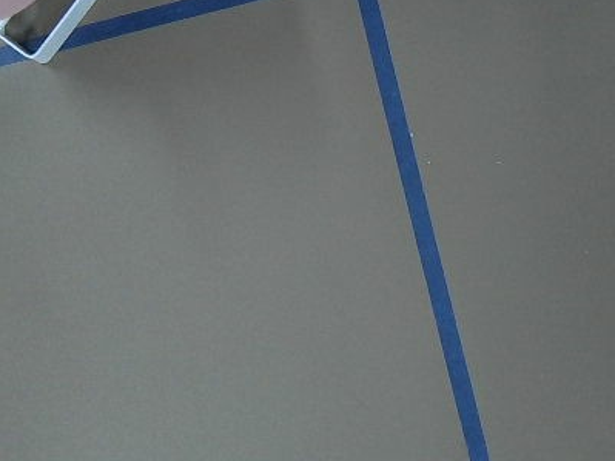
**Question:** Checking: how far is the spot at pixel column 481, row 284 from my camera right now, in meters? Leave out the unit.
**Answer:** 0.363

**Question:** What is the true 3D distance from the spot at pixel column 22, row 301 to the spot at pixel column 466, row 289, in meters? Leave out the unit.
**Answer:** 0.230

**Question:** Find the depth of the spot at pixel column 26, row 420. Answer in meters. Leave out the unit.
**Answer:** 0.384

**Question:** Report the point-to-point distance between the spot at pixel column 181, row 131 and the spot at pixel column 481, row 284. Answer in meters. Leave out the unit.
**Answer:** 0.173

